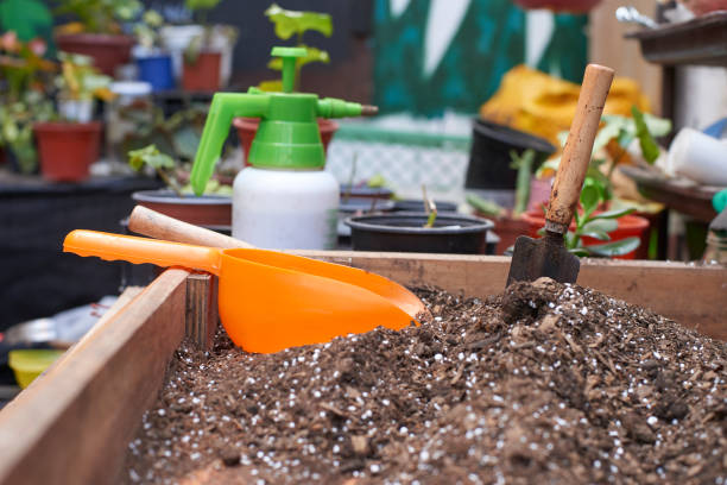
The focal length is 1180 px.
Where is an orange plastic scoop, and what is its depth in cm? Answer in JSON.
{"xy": [270, 291], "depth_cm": 106.0}
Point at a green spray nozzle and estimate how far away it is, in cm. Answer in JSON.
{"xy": [276, 124], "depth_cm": 125.4}
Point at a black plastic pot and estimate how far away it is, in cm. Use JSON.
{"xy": [418, 234], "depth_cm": 123.9}
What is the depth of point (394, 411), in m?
0.944
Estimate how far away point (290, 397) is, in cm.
94.9
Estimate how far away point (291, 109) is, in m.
1.256
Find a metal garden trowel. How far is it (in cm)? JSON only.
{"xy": [564, 190], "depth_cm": 106.5}
